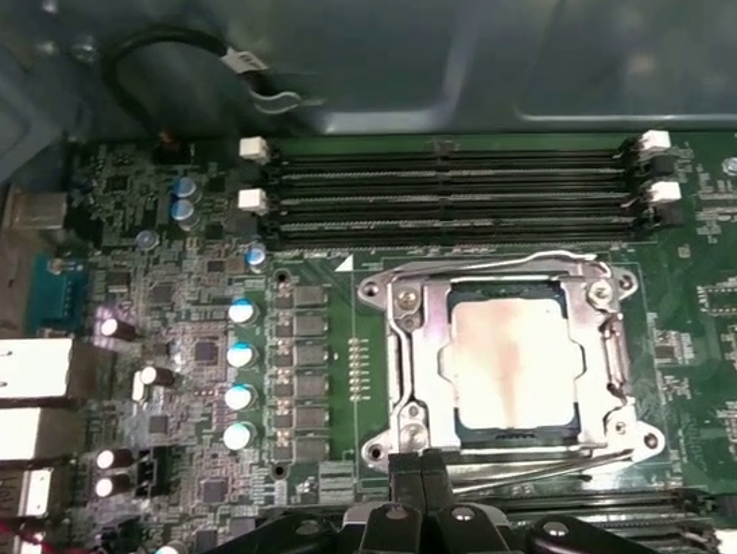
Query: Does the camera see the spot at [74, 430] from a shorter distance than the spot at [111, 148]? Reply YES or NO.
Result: YES
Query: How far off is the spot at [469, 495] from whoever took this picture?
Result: 17.4 centimetres
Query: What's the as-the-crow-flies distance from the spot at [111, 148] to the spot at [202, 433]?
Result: 11.5 centimetres
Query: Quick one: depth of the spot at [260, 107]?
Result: 19.2 centimetres
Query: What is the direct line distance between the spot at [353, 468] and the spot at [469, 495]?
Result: 3.9 centimetres
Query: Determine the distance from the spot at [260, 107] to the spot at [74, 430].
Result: 12.5 centimetres
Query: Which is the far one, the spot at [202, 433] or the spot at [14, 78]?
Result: the spot at [202, 433]
